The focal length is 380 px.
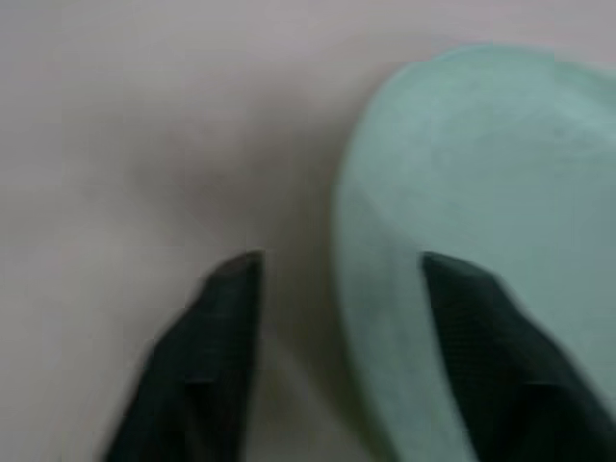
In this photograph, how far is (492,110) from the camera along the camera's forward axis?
162mm

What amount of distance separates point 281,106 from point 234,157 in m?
0.029

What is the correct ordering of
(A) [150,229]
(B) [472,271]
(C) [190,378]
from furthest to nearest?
(A) [150,229] > (B) [472,271] > (C) [190,378]

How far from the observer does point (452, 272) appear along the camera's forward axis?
0.281 ft

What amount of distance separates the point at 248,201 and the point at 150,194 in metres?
0.029

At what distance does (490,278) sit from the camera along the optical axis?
80mm

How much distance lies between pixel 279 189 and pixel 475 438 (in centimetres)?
8.5

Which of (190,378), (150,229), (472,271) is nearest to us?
(190,378)

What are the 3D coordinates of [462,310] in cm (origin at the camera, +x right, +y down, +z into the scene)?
(3.2, 1.6, 7.9)

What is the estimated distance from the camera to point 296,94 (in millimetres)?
142

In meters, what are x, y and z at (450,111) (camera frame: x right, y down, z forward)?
(0.058, -0.049, 0.154)

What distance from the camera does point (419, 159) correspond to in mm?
140

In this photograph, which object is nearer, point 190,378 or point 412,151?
point 190,378

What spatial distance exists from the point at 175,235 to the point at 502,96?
0.492 ft

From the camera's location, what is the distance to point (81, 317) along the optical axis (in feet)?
0.307

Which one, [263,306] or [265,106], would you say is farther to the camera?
[265,106]

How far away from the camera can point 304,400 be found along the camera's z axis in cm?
8.7

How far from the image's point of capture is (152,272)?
0.102 meters

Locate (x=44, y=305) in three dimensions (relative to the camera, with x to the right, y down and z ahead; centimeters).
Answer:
(-6.5, 1.8, 9.3)

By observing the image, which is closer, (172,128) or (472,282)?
(472,282)

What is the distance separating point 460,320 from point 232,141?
3.54 inches

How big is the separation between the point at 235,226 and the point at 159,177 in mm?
28

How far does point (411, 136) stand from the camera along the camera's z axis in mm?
142
